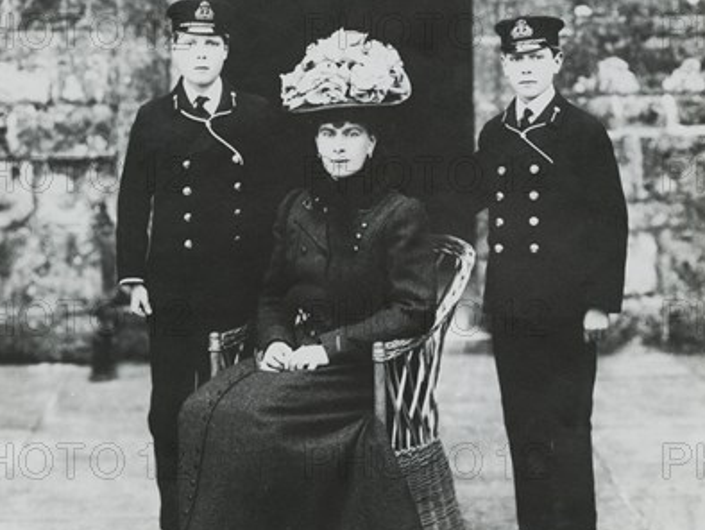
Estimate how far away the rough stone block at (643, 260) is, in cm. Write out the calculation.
Opposite edges: (641, 231), (641, 296)
Actual size ≈ 16.2 cm
Apparent size = 296 - 231 = 65 px
Focal length ≈ 1290 px
Distance = focal length * actual size / apparent size = 1290 * 16.2 / 65 = 321.5 cm
